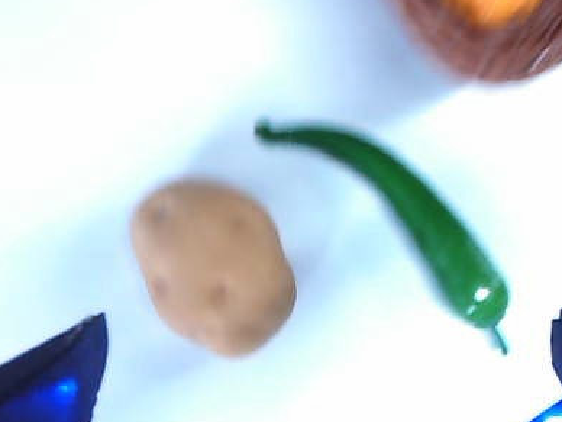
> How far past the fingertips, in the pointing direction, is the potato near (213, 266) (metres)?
around 0.146 m
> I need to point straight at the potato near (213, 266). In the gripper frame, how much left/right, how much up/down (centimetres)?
5.2 cm to the left; 5.6 cm down
